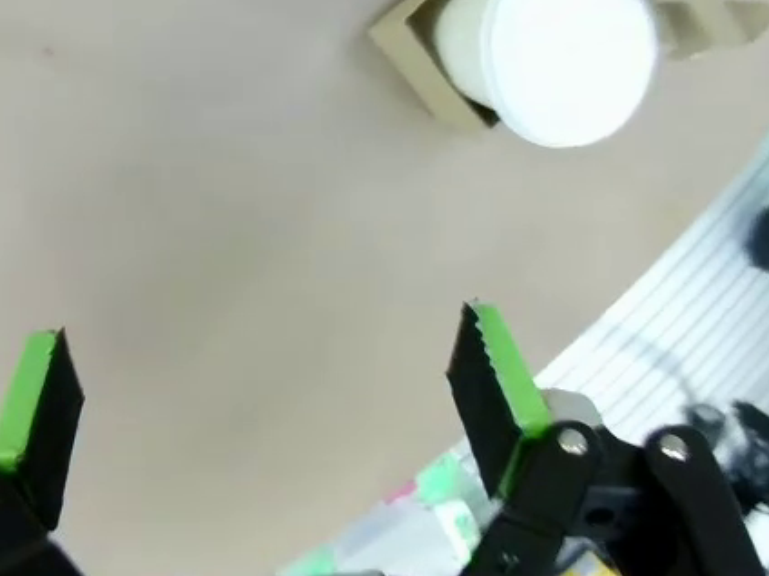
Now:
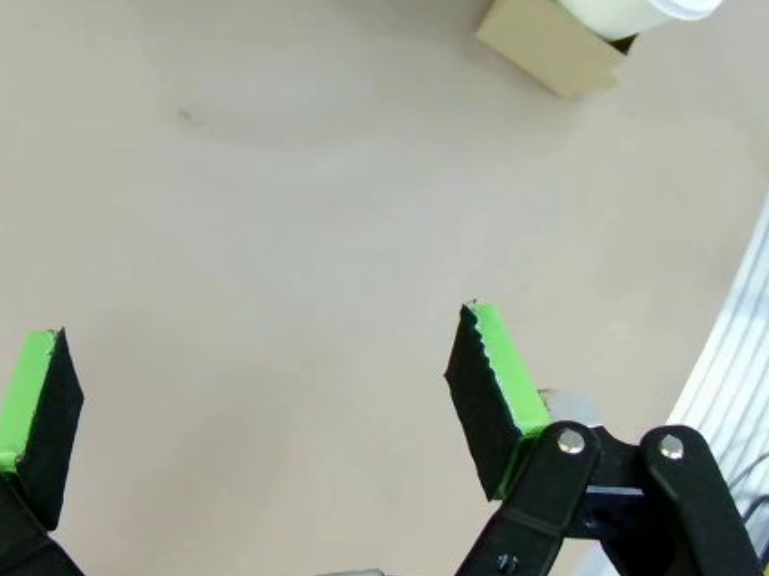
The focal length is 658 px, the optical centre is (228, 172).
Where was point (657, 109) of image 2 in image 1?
[550, 154]
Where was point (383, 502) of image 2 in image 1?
[161, 431]
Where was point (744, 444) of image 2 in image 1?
hidden
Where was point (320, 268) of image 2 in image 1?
[143, 222]
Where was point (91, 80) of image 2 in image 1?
out of view
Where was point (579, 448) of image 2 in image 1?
on the gripper
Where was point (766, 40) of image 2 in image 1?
[715, 114]
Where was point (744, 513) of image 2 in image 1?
hidden
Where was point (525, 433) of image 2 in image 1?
on the gripper
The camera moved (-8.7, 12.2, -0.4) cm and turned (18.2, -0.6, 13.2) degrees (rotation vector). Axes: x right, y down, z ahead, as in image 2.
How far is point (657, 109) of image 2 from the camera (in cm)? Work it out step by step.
In image 1: (550, 154)
Lens distortion: too large to triangulate
Estimated depth ≈ 44.0 cm
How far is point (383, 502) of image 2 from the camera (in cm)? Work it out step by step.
In image 1: (161, 431)
Lens distortion: too large to triangulate
Estimated depth ≈ 39.3 cm
